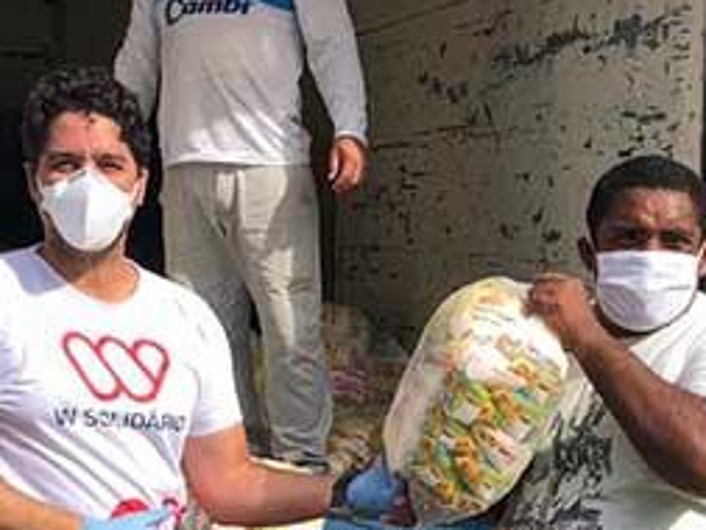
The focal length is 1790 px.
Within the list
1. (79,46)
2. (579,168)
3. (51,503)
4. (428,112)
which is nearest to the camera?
(51,503)

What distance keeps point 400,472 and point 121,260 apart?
0.54 meters

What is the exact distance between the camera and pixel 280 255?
175 inches

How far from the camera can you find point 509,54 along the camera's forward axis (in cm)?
491

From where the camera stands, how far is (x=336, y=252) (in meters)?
6.54

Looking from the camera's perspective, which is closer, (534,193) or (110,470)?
(110,470)

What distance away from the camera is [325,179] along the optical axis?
265 inches

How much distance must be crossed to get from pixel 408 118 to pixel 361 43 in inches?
25.3

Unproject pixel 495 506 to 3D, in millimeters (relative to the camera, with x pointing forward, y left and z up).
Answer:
(2817, -225, -382)

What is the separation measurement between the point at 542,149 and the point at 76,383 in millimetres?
2429

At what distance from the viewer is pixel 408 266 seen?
18.9 feet

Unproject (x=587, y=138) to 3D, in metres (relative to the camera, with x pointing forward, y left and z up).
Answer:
(4.35, -0.57, 0.31)

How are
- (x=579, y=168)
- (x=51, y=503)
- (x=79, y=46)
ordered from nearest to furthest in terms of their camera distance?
(x=51, y=503) → (x=579, y=168) → (x=79, y=46)

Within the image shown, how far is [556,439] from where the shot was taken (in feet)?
8.99

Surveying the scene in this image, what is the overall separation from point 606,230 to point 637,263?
86 mm

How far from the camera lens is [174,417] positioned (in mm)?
2545

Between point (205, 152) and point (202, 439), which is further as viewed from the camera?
point (205, 152)

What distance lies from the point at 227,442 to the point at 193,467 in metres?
0.06

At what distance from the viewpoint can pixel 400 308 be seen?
5883mm

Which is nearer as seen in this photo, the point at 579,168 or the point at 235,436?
the point at 235,436

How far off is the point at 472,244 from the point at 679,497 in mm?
2569

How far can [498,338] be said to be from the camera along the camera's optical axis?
2.63 meters

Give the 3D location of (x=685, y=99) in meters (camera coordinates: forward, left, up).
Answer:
(3.79, -0.70, 0.35)
